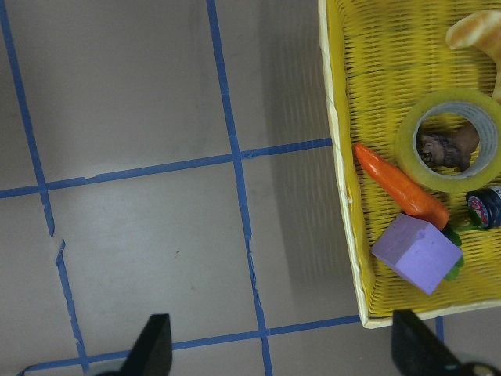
I'm trying to aim at the roll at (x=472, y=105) — tell me the sideways and up/down shift.
right by 8.4 inches and up by 4.8 inches

How far should I advance the hand so its fingertips are level with the roll?
9.1 inches

